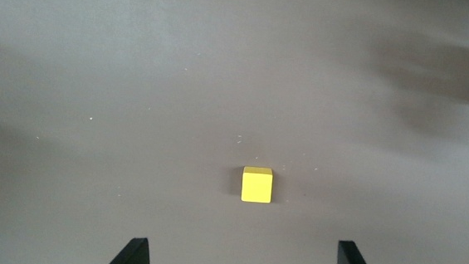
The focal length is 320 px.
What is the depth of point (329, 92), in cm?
57.4
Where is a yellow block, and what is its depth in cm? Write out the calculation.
Position in the image: (257, 182)
Opposite edges: (255, 202), (258, 168)
Apparent span = √((258 - 255)² + (202 - 168)²) = 34 px
Real span ≈ 5.8 cm
Depth = focal length · real span / apparent span = 320 · 5.8 / 34 = 54.6 cm
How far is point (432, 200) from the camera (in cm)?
60.3
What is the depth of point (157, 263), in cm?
60.6
